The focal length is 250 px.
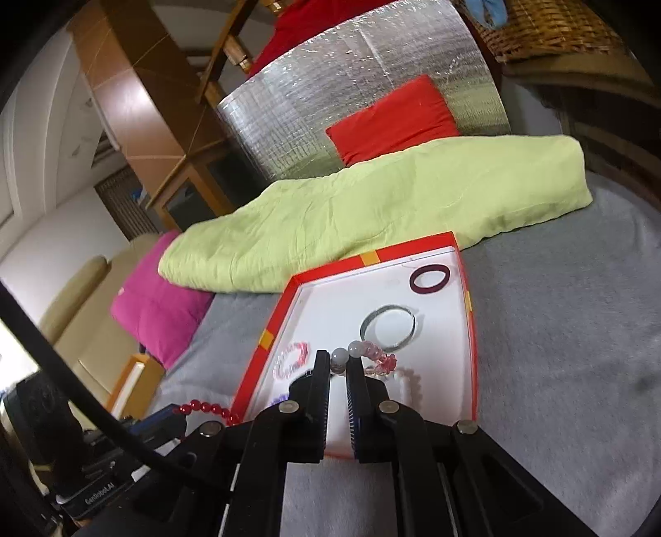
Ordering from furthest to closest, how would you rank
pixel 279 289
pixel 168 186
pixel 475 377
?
1. pixel 168 186
2. pixel 279 289
3. pixel 475 377

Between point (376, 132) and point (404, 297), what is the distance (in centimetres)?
63.3

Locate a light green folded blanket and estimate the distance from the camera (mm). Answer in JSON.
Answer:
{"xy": [372, 206], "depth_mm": 371}

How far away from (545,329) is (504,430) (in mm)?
103

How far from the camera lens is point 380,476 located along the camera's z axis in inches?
6.35

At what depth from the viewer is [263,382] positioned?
312 mm

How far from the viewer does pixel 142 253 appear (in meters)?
0.886

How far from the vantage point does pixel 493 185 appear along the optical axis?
26.3 centimetres

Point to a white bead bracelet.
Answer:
(407, 381)

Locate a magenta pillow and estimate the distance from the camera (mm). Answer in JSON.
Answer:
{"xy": [161, 305], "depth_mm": 539}

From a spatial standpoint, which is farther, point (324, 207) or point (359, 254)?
point (324, 207)

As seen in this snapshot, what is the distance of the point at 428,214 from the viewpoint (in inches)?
12.82

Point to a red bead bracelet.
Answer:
[206,408]

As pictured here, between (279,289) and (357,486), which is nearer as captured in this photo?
(357,486)

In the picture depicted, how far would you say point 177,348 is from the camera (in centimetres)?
51.1

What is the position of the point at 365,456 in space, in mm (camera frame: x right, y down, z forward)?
(10, 52, 68)

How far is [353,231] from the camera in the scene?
373mm

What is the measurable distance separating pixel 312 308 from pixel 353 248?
109 millimetres

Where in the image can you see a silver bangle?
(388, 326)

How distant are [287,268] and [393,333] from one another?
226mm

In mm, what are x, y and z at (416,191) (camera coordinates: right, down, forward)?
(125, -152, 353)

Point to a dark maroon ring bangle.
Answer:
[429, 279]

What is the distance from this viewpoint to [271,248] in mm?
425
